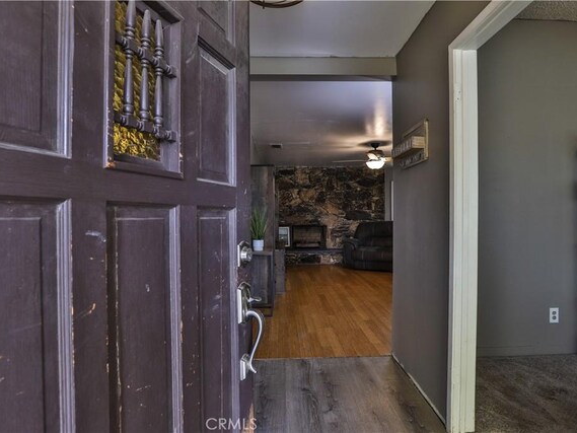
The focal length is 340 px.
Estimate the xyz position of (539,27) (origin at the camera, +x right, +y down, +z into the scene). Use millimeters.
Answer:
(1885, -1413, 2537)

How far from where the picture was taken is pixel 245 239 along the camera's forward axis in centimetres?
90

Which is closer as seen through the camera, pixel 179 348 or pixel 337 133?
pixel 179 348

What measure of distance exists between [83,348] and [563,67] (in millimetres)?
3448

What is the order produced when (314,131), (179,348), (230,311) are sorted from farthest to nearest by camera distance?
(314,131)
(230,311)
(179,348)

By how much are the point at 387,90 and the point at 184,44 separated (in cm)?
306

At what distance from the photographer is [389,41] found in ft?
7.39

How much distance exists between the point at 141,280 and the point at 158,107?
0.30 m

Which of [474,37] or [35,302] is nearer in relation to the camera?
[35,302]

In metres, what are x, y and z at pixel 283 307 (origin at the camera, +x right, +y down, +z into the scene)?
(-0.06, 1.11, 4.13)

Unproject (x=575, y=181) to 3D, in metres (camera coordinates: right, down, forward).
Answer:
(2.20, -0.27, 2.59)

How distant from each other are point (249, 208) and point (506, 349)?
2604 mm

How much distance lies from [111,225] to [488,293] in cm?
278

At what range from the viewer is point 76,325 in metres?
0.44

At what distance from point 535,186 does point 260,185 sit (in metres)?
3.27

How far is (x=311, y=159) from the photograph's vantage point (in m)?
7.57

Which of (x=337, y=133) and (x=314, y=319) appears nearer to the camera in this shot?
(x=314, y=319)

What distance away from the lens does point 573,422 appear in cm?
173

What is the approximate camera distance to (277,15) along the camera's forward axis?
6.44 ft

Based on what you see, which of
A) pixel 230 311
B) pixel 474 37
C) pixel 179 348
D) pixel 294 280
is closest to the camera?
pixel 179 348

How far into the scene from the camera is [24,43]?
379 mm

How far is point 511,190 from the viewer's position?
2.58 metres

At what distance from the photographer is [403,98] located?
2.37 meters
